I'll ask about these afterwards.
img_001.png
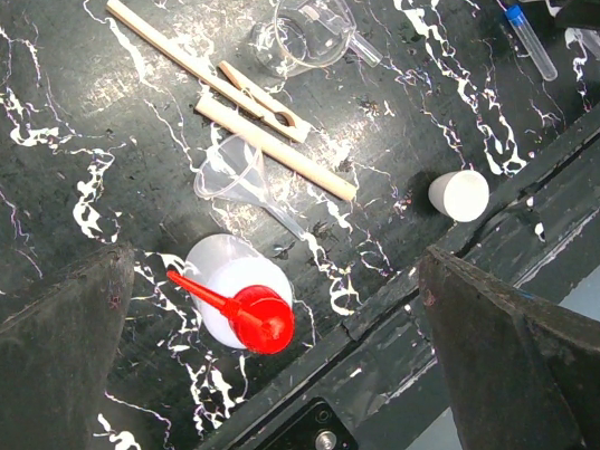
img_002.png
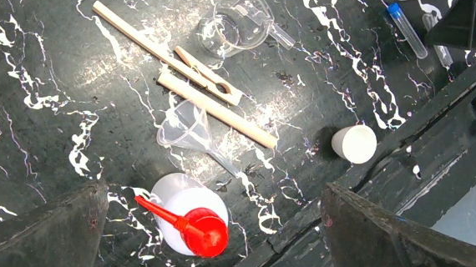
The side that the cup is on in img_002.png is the right.
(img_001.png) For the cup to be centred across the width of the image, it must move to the left.
